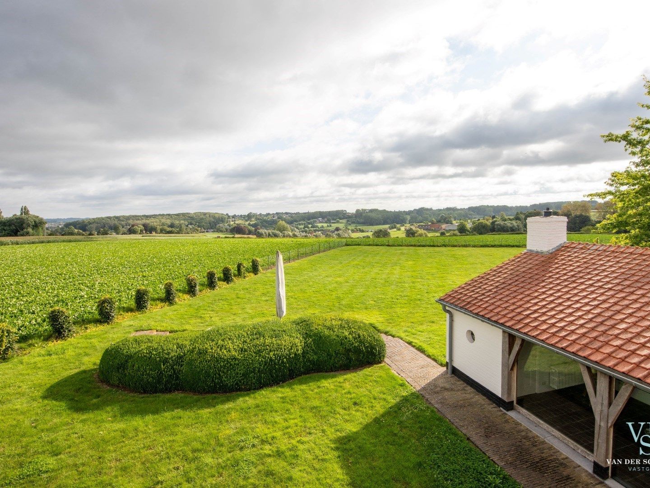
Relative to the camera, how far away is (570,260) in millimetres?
8169

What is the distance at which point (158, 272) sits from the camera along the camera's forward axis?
80.5 feet

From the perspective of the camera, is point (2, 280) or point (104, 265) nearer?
point (2, 280)

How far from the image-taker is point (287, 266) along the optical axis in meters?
33.3

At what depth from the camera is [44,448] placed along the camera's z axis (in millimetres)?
7057

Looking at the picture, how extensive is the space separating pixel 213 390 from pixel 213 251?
33163mm

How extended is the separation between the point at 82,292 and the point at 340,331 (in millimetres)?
15489

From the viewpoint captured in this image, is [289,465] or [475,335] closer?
[289,465]

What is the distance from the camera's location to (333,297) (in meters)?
19.8

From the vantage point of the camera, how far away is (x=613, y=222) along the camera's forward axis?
15.4 meters

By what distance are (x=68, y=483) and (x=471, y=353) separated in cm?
931

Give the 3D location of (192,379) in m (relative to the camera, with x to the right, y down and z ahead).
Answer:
(-3.67, 3.78, 9.00)

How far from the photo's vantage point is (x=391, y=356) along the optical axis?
11032mm

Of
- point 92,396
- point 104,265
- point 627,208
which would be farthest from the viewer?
point 104,265

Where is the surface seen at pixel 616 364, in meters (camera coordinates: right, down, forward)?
(4.54, 1.88, 4.78)

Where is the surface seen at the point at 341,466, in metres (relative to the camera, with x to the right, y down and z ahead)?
(0.34, 4.35, 6.23)

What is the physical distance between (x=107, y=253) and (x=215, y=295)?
28047 mm

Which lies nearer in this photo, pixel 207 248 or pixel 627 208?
pixel 627 208

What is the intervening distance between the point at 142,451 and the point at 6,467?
2.49 m

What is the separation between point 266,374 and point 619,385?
852cm

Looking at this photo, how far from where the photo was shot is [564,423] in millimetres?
6791

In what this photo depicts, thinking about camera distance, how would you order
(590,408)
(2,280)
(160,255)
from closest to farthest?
(590,408)
(2,280)
(160,255)

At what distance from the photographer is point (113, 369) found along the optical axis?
939 centimetres
